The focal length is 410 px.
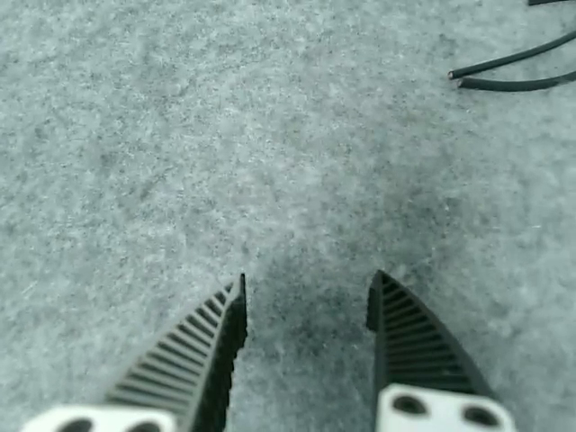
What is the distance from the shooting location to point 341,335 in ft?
0.495

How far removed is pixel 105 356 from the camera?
0.150 meters

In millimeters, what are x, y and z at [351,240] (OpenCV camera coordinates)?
(26, 10, 162)

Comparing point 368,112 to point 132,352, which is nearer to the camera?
point 132,352

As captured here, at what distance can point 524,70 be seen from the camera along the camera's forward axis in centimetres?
18.4

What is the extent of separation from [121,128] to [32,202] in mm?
47

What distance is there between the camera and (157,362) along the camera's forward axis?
0.295 feet

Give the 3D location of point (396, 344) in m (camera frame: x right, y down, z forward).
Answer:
(0.026, 0.030, 0.095)

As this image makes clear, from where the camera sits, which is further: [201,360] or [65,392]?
[65,392]

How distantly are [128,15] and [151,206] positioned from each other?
9.8cm

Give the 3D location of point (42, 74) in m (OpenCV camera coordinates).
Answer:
(-0.111, -0.065, 0.186)

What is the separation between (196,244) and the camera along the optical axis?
162 millimetres

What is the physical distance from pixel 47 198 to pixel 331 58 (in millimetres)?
137

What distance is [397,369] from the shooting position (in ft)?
0.287

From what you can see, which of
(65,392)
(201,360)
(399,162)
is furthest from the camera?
(399,162)

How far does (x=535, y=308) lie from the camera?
0.501ft

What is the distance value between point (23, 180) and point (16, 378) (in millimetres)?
79

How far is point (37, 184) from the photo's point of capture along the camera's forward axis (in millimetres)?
170

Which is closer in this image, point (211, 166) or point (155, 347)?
point (155, 347)

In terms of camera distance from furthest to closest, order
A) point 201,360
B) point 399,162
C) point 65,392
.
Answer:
1. point 399,162
2. point 65,392
3. point 201,360

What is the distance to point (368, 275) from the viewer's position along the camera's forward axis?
157 mm
